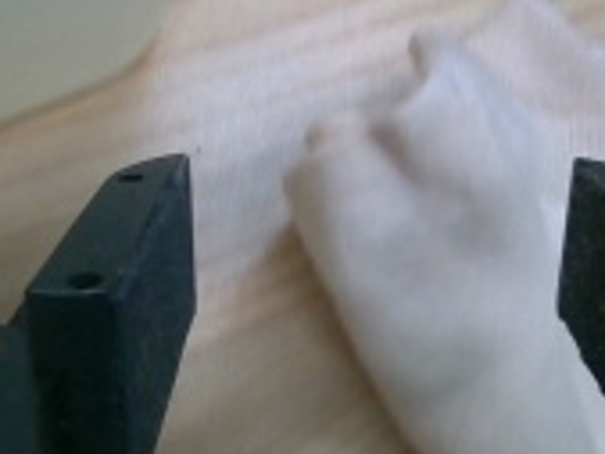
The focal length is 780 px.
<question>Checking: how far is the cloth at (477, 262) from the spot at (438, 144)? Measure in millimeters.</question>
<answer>21mm</answer>
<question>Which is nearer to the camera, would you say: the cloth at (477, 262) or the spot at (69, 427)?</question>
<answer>The spot at (69, 427)</answer>
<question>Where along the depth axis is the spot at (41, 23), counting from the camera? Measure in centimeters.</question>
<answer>11.2cm</answer>
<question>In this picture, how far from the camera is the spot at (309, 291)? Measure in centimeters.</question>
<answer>14.0cm</answer>
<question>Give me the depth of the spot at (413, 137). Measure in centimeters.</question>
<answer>12.9cm</answer>
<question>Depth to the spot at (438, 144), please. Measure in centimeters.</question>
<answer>12.9cm</answer>
